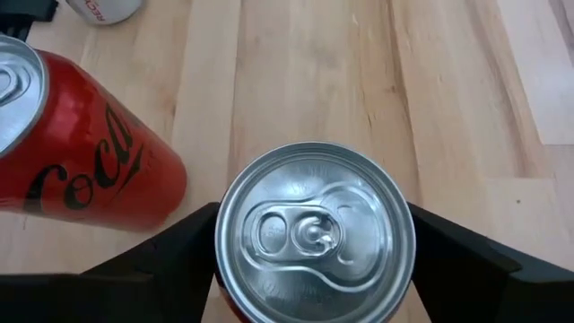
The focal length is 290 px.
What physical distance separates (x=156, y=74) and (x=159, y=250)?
0.217m

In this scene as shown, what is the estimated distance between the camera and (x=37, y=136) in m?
0.094

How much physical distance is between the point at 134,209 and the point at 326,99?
0.513 feet

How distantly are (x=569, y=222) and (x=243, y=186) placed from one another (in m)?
0.233

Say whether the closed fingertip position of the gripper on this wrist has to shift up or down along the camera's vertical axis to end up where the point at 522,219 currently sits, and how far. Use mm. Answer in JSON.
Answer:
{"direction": "down", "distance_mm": 19}

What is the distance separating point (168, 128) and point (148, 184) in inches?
3.32

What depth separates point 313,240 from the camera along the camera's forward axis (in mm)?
79

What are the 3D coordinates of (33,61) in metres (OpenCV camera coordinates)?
(-0.087, -0.036, 0.100)

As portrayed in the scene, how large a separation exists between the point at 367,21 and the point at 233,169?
0.572 ft

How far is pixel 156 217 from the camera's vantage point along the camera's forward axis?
18.1cm

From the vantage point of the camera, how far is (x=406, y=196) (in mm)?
203

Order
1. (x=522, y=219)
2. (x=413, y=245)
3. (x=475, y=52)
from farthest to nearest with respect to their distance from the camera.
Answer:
(x=475, y=52), (x=522, y=219), (x=413, y=245)

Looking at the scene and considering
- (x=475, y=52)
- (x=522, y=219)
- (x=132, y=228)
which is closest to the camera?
(x=132, y=228)

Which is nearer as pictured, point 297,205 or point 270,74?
point 297,205

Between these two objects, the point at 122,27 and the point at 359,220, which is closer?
the point at 359,220

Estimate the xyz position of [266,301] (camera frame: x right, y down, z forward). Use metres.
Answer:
(-0.004, 0.035, 0.074)

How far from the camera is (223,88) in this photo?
0.781 ft

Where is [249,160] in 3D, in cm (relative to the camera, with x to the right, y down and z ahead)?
(-2.6, -0.3, 21.7)

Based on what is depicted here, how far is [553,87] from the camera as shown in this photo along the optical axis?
8.92 inches

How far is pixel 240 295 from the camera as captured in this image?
0.073 metres

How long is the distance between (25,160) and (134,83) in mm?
169

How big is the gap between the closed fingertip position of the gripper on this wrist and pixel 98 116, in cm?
9.1

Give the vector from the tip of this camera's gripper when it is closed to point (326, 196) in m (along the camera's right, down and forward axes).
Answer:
(0.001, -0.009, -0.026)

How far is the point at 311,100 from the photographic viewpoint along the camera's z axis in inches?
9.10

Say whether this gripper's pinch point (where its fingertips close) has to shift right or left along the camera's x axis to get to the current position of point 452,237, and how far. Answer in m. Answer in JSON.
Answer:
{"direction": "right", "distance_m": 0.033}

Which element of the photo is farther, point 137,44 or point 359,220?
point 137,44

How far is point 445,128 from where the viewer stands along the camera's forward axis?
0.717 feet
